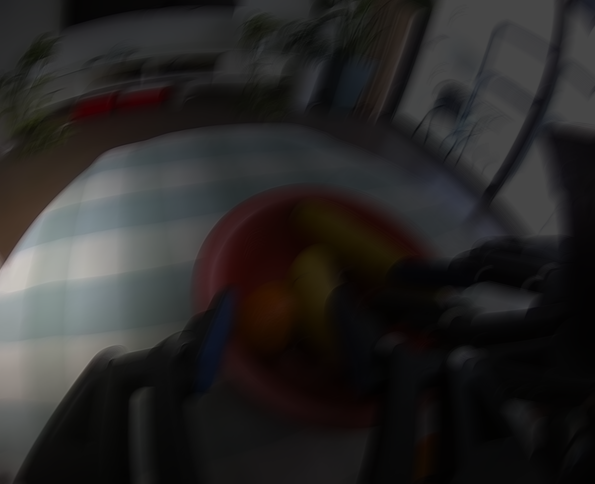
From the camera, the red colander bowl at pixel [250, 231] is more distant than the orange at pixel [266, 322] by 7cm.
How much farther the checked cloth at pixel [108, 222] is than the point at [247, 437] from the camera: 8cm.
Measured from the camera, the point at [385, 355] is 7cm away.
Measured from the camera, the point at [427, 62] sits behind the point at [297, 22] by 47cm.
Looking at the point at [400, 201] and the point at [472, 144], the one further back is the point at [472, 144].
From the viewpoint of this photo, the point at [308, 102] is 188cm away.
